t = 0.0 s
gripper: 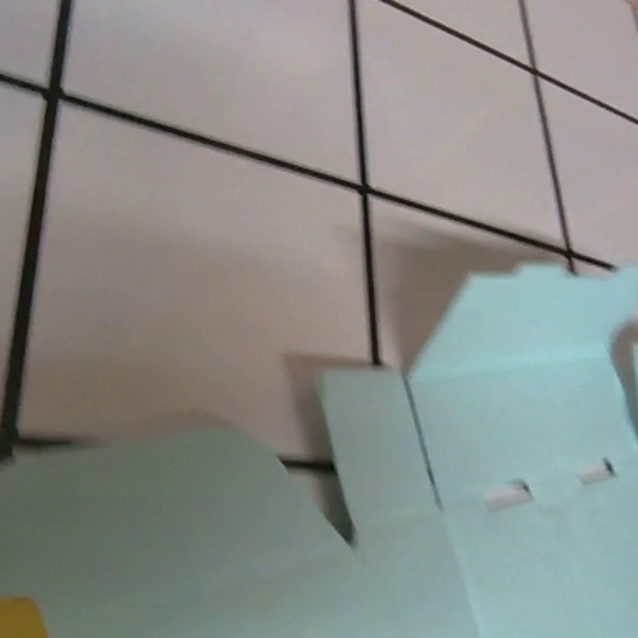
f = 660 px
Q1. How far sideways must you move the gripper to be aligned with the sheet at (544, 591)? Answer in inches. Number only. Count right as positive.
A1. +2.3

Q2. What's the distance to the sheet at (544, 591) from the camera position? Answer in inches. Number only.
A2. 8.2

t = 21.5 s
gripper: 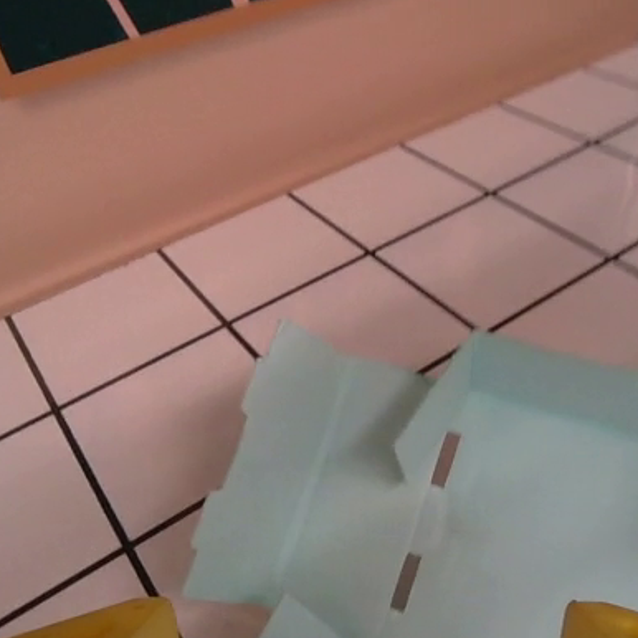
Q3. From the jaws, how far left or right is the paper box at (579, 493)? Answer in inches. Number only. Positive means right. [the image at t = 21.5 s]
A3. +3.1

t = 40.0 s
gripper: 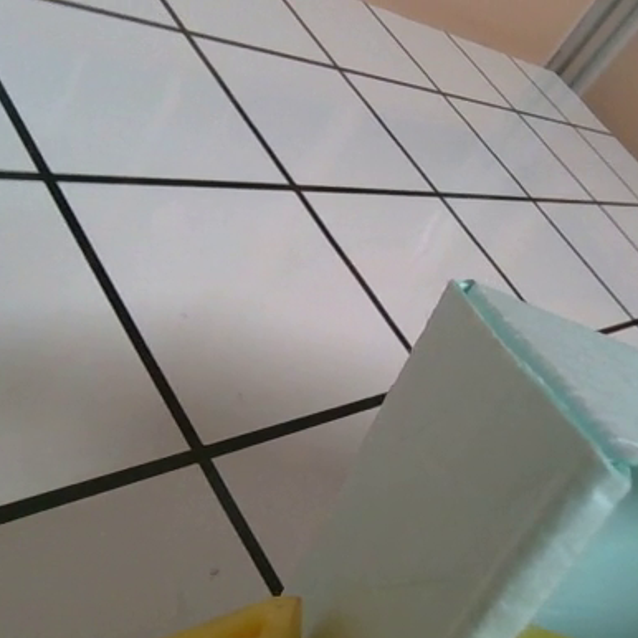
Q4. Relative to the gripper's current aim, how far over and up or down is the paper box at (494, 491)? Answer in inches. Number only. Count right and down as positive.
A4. [+0.5, -1.3]

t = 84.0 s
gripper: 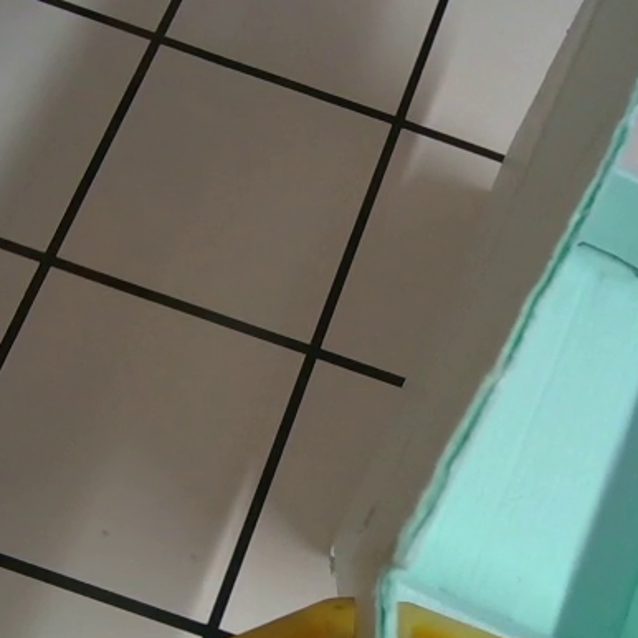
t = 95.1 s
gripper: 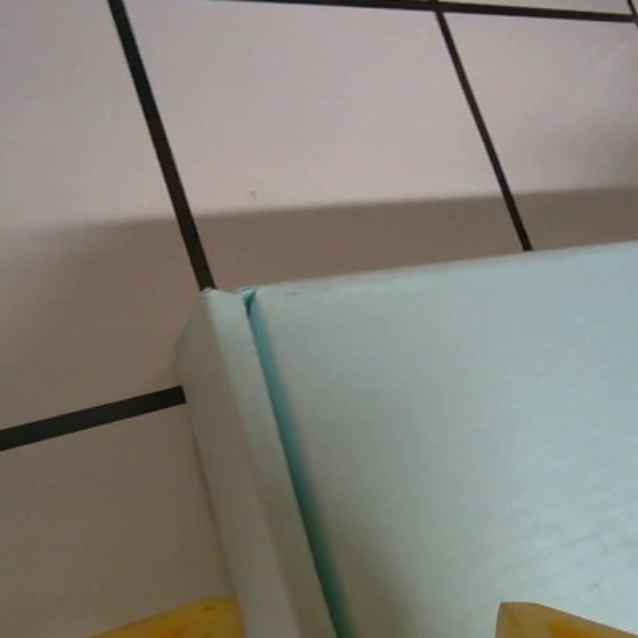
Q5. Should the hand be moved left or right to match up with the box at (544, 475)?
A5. right

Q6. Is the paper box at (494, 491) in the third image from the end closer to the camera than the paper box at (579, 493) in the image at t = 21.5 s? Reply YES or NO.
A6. YES

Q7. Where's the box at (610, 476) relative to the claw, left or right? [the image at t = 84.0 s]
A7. right

